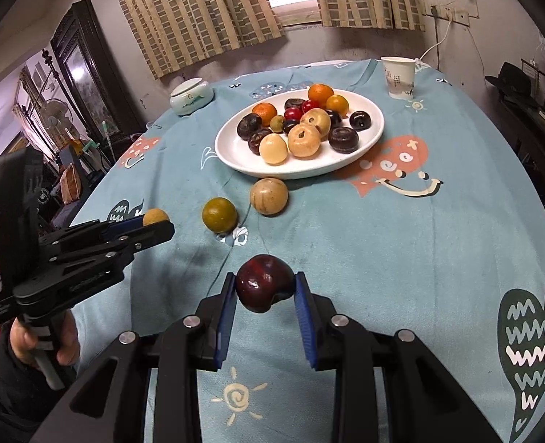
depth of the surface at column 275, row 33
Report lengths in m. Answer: 0.798 m
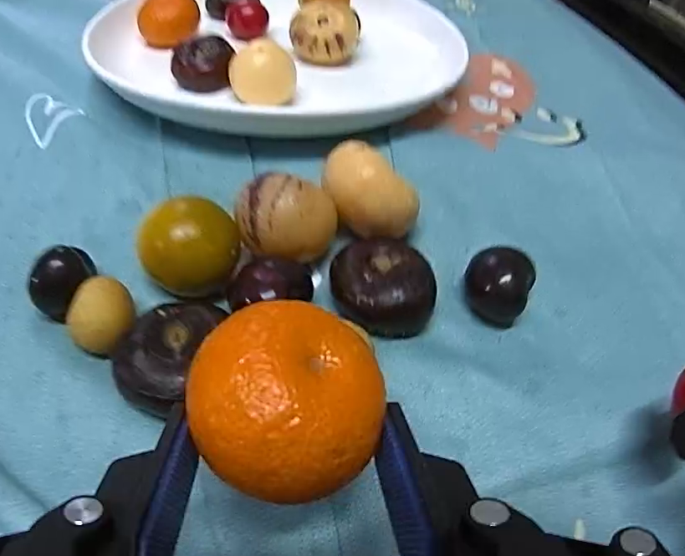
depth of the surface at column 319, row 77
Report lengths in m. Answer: 0.314 m
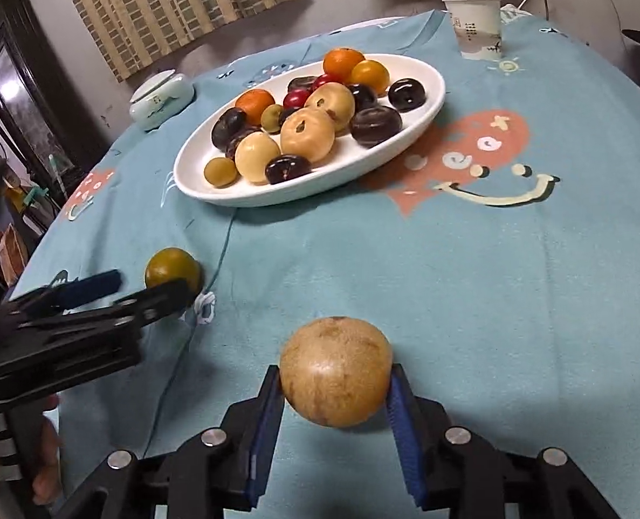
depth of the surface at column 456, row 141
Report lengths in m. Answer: 0.224 m
